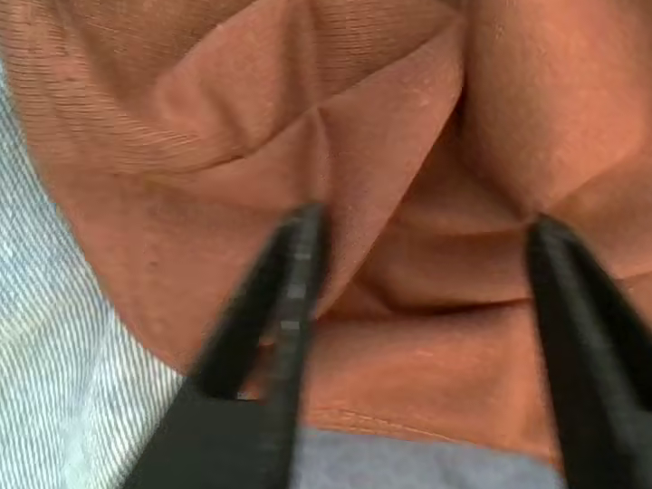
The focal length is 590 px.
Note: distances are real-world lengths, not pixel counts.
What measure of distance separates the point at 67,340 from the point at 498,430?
103mm

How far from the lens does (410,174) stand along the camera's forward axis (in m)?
0.11

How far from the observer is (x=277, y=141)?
111 mm

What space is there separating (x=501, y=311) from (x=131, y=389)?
0.09 metres

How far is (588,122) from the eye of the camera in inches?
3.96

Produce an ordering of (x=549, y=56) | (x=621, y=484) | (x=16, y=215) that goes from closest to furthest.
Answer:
(x=621, y=484) < (x=549, y=56) < (x=16, y=215)

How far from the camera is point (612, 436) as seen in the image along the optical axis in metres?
0.07

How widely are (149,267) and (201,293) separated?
1.2 centimetres

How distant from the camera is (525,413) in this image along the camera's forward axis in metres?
0.13

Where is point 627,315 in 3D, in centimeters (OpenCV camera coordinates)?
(4.4, 1.0, 8.1)

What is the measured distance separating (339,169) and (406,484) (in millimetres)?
112

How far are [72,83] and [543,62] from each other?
0.269 feet

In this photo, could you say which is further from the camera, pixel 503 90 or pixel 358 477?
pixel 358 477

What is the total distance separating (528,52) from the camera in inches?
3.70

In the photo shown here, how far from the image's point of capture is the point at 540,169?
10.3 cm

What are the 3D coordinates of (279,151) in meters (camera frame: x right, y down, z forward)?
(-0.009, -0.018, 0.111)

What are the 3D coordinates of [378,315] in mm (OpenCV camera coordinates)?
(11, 15, 123)

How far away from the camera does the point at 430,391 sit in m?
0.12

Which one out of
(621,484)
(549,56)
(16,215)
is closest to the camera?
(621,484)

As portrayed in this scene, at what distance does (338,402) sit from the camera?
0.12m

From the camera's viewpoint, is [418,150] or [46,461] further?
[46,461]

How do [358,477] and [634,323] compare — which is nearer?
[634,323]
